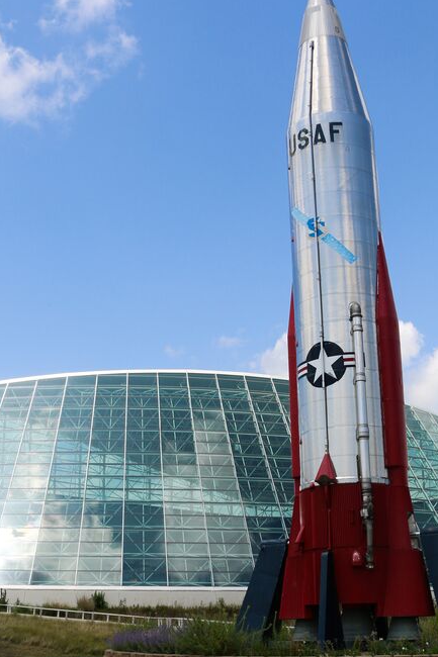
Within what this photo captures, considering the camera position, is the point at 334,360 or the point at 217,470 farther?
the point at 217,470

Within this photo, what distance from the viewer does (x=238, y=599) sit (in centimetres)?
4404

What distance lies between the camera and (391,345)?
2330 cm

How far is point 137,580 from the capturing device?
146 feet

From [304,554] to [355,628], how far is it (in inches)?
81.7

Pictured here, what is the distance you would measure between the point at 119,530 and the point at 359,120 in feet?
96.0

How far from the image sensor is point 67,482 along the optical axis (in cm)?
5016

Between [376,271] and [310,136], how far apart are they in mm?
4186

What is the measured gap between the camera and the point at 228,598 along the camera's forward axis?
44.0 metres

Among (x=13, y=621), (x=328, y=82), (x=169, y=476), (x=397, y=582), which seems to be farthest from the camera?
(x=169, y=476)

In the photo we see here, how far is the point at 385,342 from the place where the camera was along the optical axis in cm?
2322

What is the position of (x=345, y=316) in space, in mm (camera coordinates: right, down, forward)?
(3215, -287, 23204)

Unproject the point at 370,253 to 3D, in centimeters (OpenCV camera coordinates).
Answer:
(398, -197, 2400)

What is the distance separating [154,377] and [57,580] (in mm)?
17983

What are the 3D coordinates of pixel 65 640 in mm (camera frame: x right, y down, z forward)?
(-6545, 13298, 37833)

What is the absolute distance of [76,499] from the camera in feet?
161

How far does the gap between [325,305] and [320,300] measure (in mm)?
217

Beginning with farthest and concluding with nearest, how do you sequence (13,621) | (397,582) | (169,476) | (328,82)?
(169,476) → (13,621) → (328,82) → (397,582)

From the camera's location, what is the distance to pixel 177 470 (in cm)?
5127

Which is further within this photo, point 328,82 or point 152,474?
point 152,474

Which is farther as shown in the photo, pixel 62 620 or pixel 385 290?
pixel 62 620

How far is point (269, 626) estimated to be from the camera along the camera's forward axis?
72.8 feet

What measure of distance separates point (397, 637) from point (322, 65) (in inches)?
603
